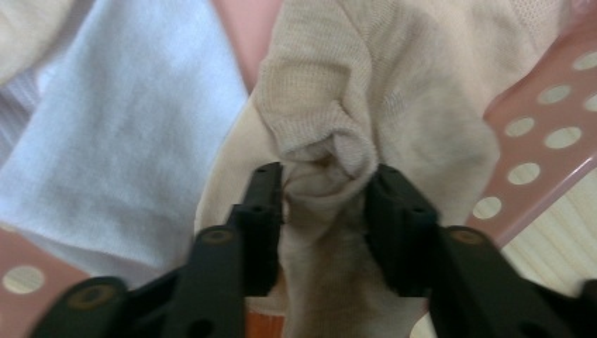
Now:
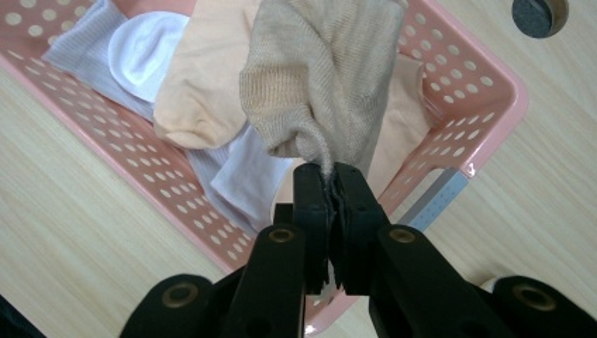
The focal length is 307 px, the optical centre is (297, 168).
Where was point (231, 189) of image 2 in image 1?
[60, 211]
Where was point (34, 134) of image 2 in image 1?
out of view
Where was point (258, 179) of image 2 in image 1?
[149, 168]
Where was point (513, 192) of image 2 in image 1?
out of view
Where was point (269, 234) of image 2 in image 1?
on the gripper
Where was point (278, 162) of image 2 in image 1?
[200, 119]
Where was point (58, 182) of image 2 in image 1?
out of view
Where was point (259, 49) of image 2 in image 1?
moved
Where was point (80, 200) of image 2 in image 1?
out of view
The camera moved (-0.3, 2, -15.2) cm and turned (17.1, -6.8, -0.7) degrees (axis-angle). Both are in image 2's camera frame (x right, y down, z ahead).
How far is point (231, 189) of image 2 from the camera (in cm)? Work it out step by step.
Match in image 1: (60, 211)
Lens distortion: small
Without the rotation = (60, 211) rotated by (-17.1, 6.8, 0.7) degrees = (96, 301)
Shift in x = 96 − 231 = -135 px
Pixels from centre = 96 − 297 = -201 px
Depth = (focal length × move right − pixels from centre × move ahead) / shift = (307 × (-0.3) − (-201) × (-15.2)) / (-135) = (-92.1 − 3055.2) / (-135) = -3147.3 / (-135) = 23.3 cm
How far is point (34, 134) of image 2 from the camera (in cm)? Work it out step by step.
Match in image 1: out of view, so can't triangulate
Estimated depth ≈ 27.3 cm
